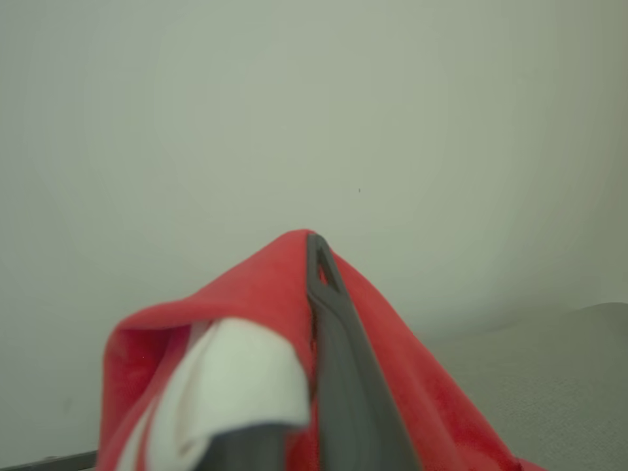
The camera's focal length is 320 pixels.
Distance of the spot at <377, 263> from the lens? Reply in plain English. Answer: 0.786 m or so.
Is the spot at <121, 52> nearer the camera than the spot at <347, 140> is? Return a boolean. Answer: True
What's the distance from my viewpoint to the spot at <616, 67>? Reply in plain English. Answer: Estimated at 0.717 m.
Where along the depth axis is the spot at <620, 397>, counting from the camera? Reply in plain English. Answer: I'd estimate 0.474 m.
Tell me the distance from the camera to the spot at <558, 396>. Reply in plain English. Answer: I'd say 0.475 m.
